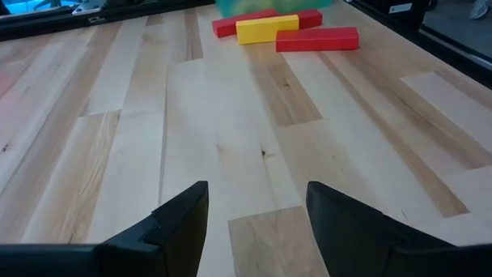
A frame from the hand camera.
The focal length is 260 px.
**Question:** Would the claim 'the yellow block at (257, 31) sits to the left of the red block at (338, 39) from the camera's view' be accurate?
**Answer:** yes

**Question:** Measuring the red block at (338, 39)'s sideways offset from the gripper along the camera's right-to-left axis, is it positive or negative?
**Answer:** negative

